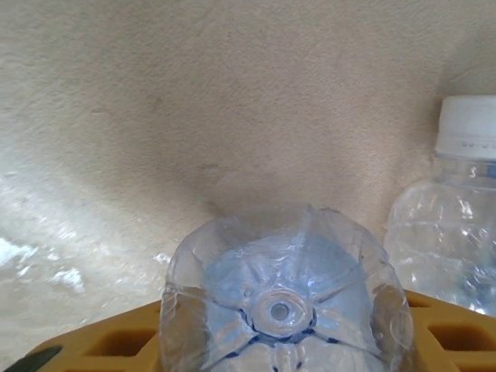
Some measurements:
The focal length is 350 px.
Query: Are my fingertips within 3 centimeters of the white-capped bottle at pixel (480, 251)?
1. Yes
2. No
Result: 2.
